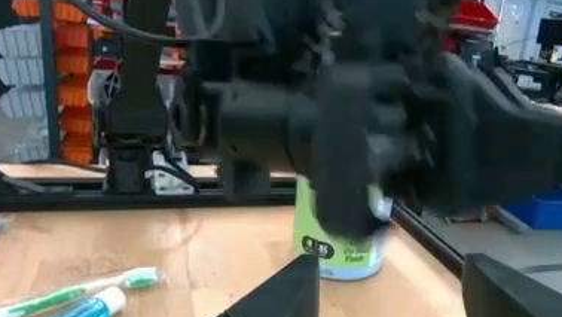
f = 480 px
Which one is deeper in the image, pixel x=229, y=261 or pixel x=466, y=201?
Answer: pixel x=229, y=261
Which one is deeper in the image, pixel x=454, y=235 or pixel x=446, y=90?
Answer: pixel x=454, y=235
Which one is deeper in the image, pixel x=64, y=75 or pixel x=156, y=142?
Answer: pixel x=64, y=75
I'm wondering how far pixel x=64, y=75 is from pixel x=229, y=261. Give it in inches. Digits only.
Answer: 90.3
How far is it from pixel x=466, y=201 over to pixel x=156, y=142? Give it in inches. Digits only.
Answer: 21.1
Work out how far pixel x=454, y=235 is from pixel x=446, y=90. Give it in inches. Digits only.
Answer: 107.8
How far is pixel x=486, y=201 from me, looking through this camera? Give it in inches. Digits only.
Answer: 7.2
